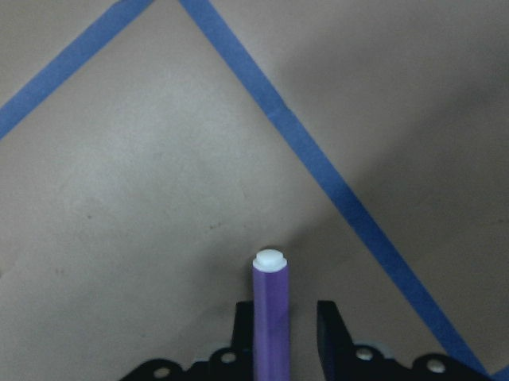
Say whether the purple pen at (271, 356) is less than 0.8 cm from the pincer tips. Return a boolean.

false

